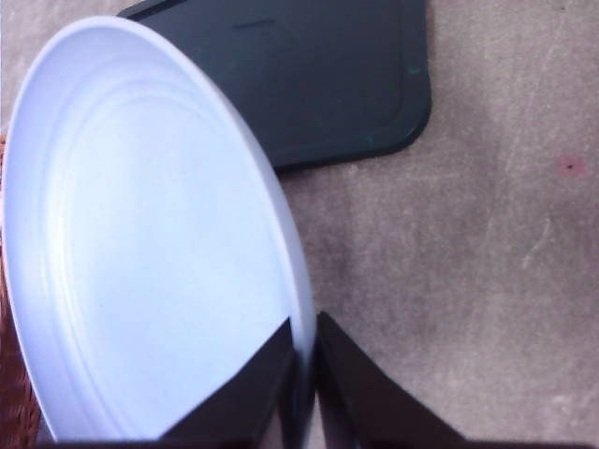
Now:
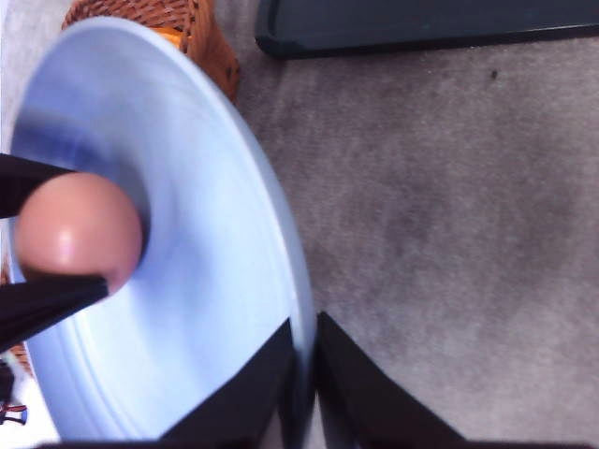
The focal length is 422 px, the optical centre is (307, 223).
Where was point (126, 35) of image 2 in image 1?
moved
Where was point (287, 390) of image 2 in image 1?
on the gripper
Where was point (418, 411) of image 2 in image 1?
on the gripper
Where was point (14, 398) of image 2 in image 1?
out of view
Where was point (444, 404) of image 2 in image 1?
out of view
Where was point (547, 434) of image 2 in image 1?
out of view
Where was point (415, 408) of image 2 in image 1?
on the gripper
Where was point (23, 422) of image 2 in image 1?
out of view
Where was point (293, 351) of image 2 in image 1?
on the gripper
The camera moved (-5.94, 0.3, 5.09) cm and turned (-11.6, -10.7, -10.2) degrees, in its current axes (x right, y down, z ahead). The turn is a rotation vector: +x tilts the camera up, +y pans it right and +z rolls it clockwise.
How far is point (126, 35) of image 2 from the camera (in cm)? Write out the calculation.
Same point in image 1: it moved, so can't triangulate
Depth by eye ~ 13.6 cm
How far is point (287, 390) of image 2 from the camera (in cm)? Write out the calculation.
Same point in image 1: it moves with the camera, so can't triangulate
Depth by eye ~ 8.6 cm
